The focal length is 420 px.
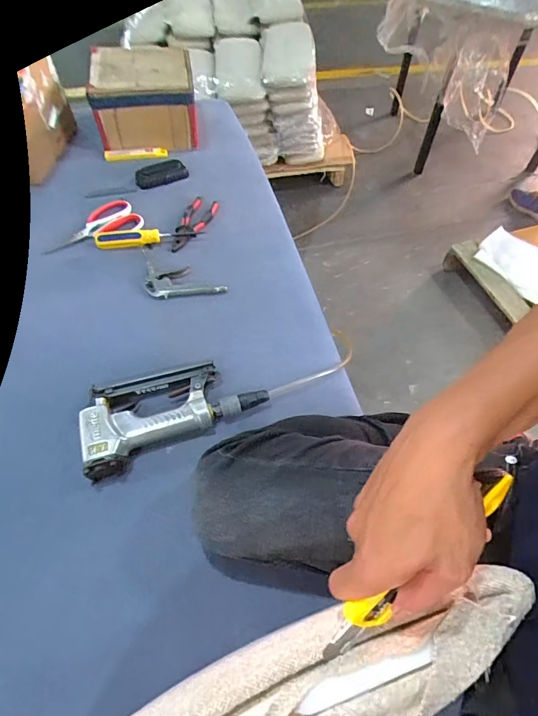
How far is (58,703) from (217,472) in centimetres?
28.2

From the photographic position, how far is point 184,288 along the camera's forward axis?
2.386ft

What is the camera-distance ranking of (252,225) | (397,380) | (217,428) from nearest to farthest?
(217,428), (252,225), (397,380)

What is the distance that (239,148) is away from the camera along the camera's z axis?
106.0 cm

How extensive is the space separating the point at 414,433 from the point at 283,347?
44.0 centimetres

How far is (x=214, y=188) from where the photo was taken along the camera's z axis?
0.90m

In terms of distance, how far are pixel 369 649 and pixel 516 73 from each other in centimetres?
253.9

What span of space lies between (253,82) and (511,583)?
2.09 metres

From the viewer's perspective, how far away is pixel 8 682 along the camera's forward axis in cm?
43.5

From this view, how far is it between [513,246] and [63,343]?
5.519ft

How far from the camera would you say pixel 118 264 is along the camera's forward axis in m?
0.76

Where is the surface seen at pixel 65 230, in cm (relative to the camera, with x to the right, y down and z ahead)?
(-39.7, -24.9, 81.4)

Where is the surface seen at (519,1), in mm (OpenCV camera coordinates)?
(821, -1168, 1370)

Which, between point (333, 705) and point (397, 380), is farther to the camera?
point (397, 380)

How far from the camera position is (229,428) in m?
0.60

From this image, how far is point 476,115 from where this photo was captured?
6.595 ft

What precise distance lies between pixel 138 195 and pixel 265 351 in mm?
479

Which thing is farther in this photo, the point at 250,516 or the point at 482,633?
the point at 250,516

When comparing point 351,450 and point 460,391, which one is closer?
point 460,391

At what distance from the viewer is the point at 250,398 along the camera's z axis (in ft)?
1.95

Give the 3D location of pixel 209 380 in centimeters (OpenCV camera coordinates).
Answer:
(-8.9, 3.3, 62.0)

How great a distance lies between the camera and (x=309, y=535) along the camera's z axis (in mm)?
412

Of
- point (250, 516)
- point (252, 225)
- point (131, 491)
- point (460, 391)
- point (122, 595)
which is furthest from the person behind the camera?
point (252, 225)
